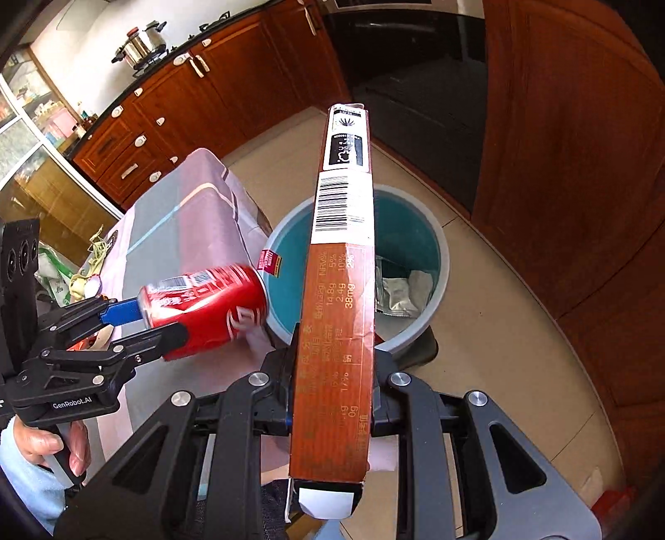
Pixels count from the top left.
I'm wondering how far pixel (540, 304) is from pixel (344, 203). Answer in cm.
Straight line: 74.0 cm.
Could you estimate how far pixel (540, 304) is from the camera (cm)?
About 52.9 cm.
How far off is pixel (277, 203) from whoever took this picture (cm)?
Close to 103.6 cm.
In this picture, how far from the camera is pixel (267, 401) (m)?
Pixel (267, 401) sits about 0.074 m away.
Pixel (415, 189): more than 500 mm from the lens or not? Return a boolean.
true
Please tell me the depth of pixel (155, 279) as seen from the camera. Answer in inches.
Roughly 12.2 in.
